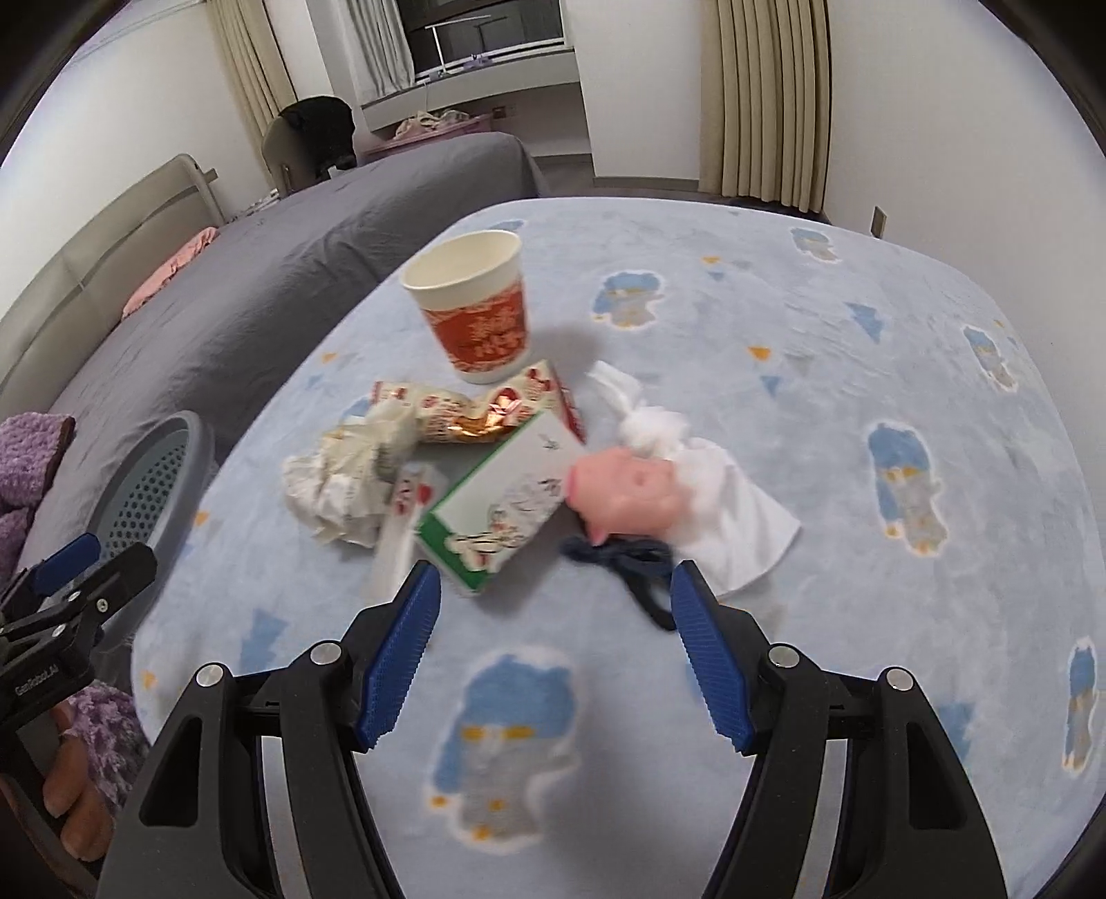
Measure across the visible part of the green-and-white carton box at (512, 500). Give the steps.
True size ≈ 3.7 cm
Endpoints: (476, 465), (541, 527)
Size in the image = sqrt((541 - 476)^2 + (527 - 465)^2) = 90 px
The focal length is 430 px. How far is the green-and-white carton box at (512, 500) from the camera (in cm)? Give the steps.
Distance from the camera = focal length * true size / size in the image = 430 * 3.7 / 90 = 17.7 cm
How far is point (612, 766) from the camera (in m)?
0.131
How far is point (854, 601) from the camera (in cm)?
14.8
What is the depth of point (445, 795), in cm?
13.0
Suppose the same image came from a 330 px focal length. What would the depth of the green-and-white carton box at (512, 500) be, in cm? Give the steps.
Distance from the camera = focal length * true size / size in the image = 330 * 3.7 / 90 = 13.6 cm
